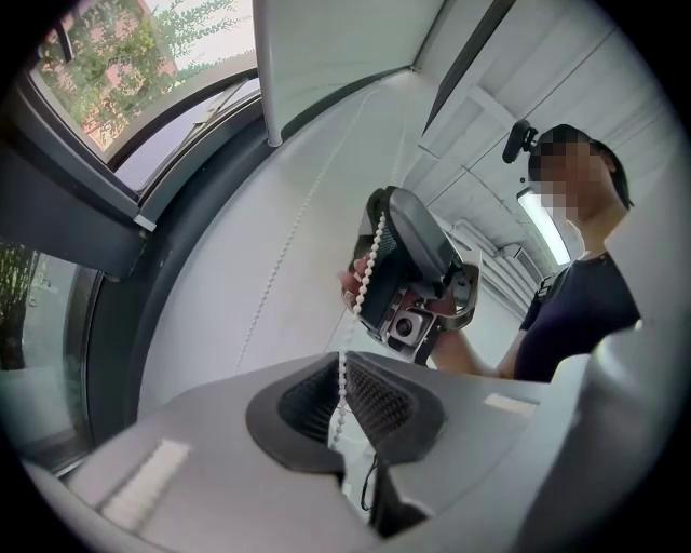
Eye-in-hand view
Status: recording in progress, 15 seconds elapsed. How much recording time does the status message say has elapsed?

15 seconds

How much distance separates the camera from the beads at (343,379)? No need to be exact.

10 cm

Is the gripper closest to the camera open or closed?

Nearly closed, around the chain.

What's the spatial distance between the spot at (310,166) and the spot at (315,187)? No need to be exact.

5 cm

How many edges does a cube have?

Twelve edges

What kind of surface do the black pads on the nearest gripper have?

They have a textured surface covered in a fine grid-like pattern.

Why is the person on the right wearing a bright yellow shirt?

The shirt is actually dark, not yellow.

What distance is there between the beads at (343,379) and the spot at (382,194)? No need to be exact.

13 cm

